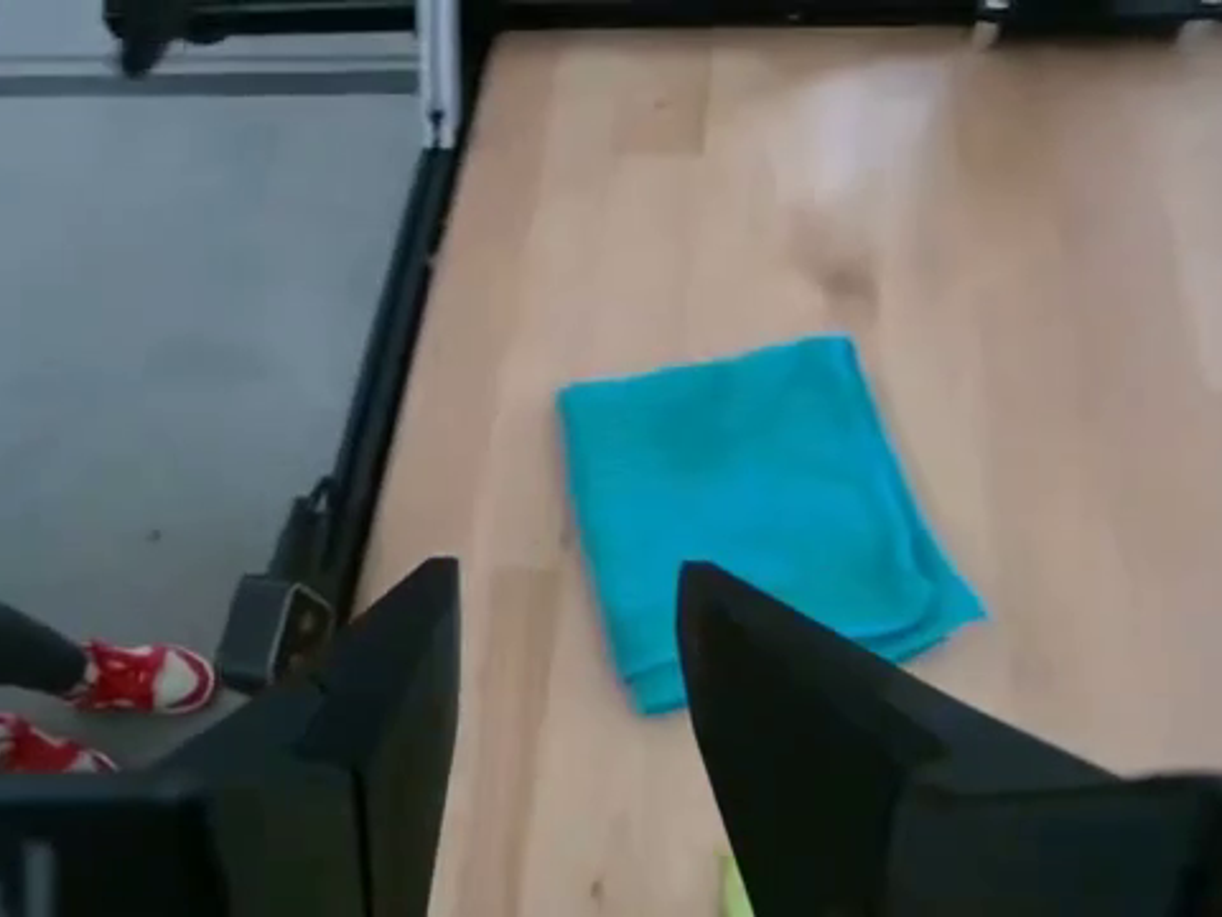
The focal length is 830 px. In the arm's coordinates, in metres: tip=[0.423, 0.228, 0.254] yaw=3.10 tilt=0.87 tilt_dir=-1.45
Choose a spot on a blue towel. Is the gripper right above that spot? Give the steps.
Blue towel: pixel (731, 469)
Where the gripper would land: (660, 805)
Offset right in the picture ≈ 0.045 m
Offset up in the picture ≈ 0.146 m
Picture right, in the arm's axes = (cos(yaw), sin(yaw)) = (cos(3.10), sin(3.10)) = (-0.999, 0.042)
Picture up, in the arm's axes = (-sin(yaw), cos(yaw)) = (-0.042, -0.999)
Move = offset right × picture right + offset up × picture up = 0.045 × (-0.999, 0.042) + 0.146 × (-0.042, -0.999) = (-0.051, -0.144) m
Goal = tip + move = (0.423, 0.228) + (-0.051, -0.144) = (0.372, 0.084) m
Distance to move = √((-0.051)² + (-0.144)²) = 0.153 m
Lined up (within 0.02 m)? 0.153 ≥ 0.02, so no
